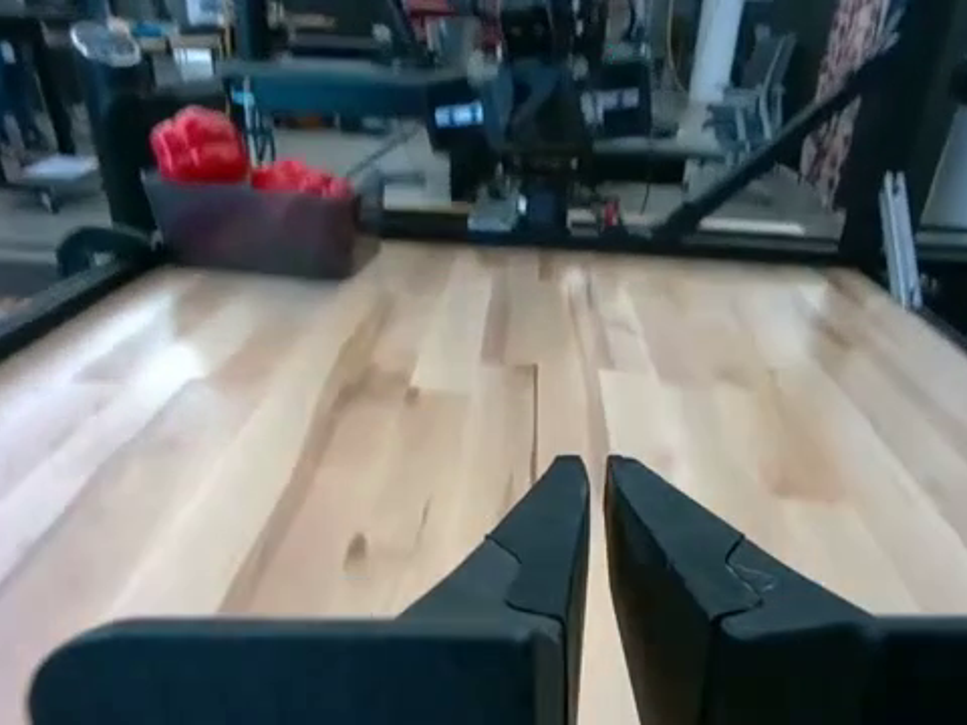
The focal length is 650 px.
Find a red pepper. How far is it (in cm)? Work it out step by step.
Pixel: (198, 148)
Edge pixels: (152, 145), (244, 145)
Apparent size = 244 - 152 = 92 px
Physical size ~ 7.7 cm
Depth = focal length * physical size / apparent size = 650 * 7.7 / 92 = 54.4 cm
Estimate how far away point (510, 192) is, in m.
0.82
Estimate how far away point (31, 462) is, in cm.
34.3
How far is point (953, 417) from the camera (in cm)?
44.9
